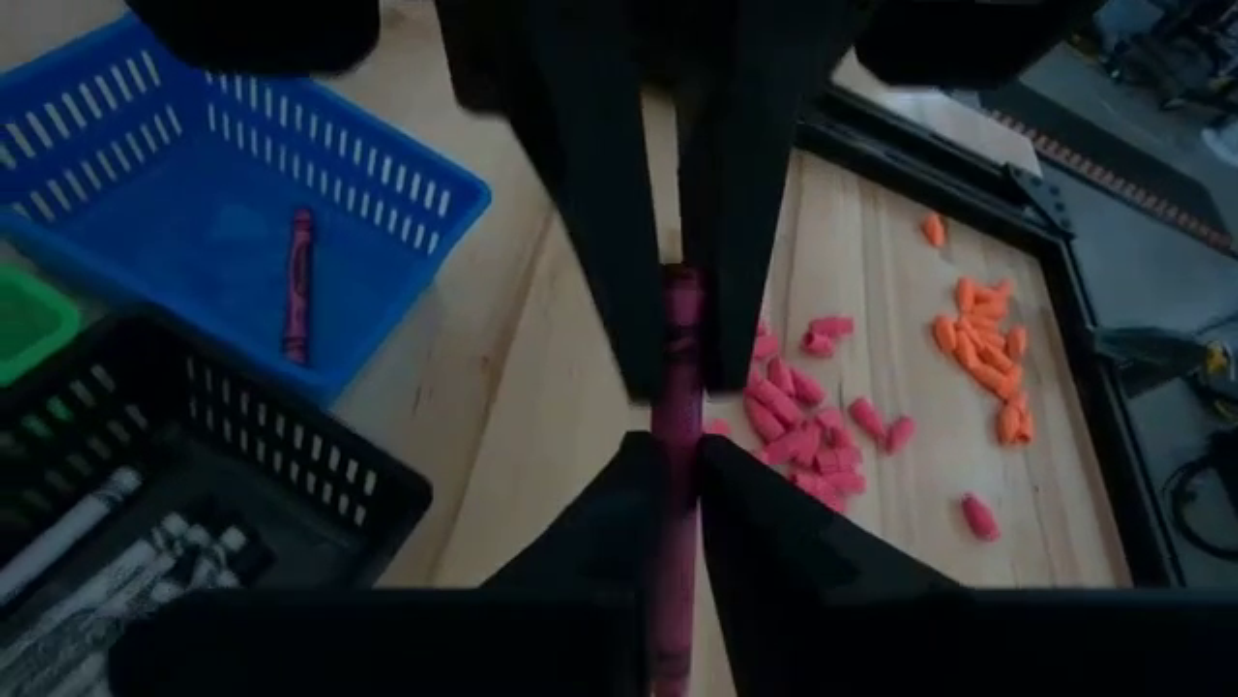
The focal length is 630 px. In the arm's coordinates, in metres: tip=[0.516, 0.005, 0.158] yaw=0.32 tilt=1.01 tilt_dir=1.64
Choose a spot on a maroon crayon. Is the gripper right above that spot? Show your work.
Maroon crayon: at (677, 486)
Where the gripper would land: (685, 458)
Error right in the picture: about -0.003 m
Error up in the picture: about -0.006 m
Picture right, in the arm's axes = (cos(yaw), sin(yaw)) = (cos(0.32), sin(0.32)) = (0.949, 0.315)
Picture up, in the arm's axes = (-sin(yaw), cos(yaw)) = (-0.315, 0.949)
Move = error right * picture right + error up * picture up = -0.003 * (0.949, 0.315) + (-0.006) * (-0.315, 0.949) = (-0.001, -0.007) m
Goal = tip + move = (0.516, 0.005) + (-0.001, -0.007) = (0.515, -0.002) m
Length of the move = sqrt((-0.001)^2 + (-0.007)^2) = 0.007 m
Lined up (within 0.02 m)? 0.007 < 0.02, so yes
